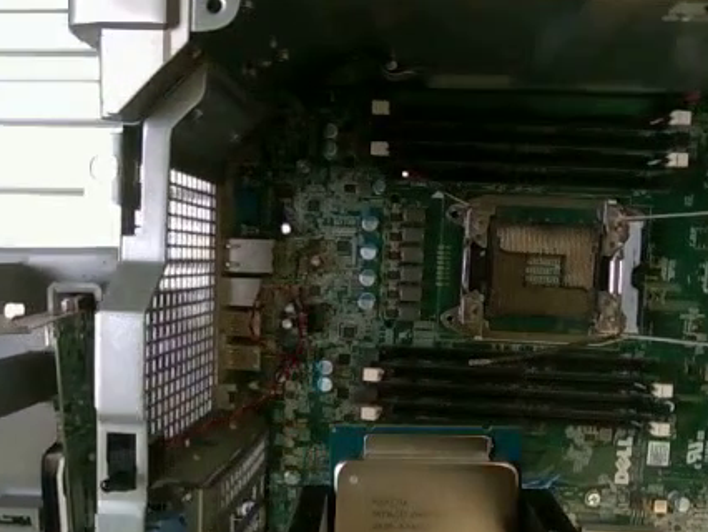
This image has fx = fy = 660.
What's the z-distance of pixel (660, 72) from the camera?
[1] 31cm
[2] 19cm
[1]
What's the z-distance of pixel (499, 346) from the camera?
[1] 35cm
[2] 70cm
[1]
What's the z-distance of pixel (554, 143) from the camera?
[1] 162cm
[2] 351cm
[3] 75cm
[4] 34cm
[4]
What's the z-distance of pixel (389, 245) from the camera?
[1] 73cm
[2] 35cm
[2]
